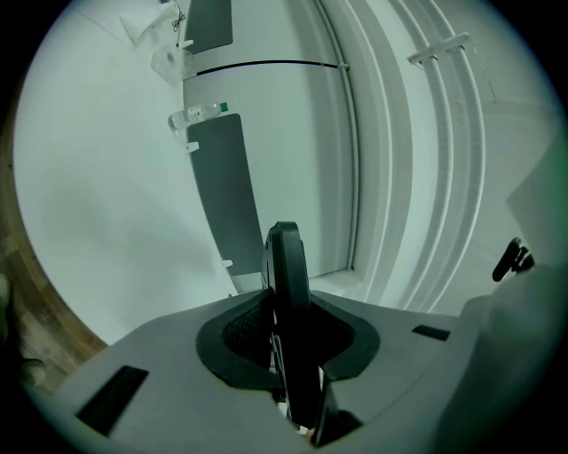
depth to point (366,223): 98.5 cm
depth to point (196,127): 42.7 cm
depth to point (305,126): 77.5 cm
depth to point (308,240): 110.5 cm
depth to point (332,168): 91.3 cm
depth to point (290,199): 95.4 cm
